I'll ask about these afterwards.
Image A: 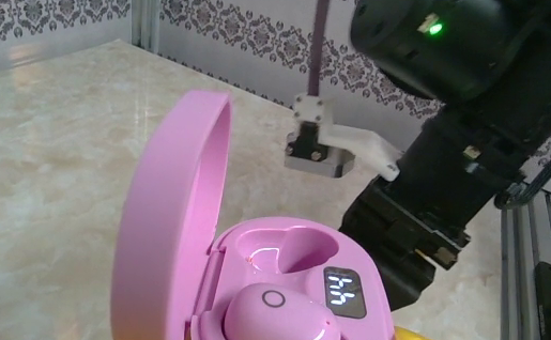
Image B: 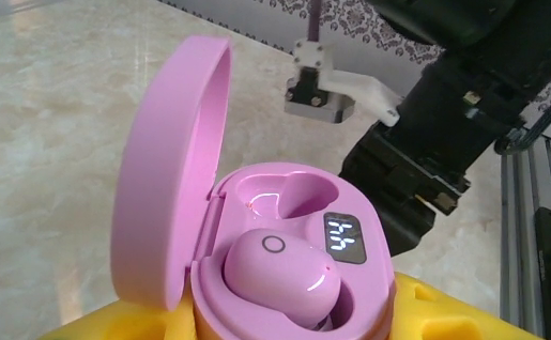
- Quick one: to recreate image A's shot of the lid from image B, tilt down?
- No
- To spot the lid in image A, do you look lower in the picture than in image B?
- Yes
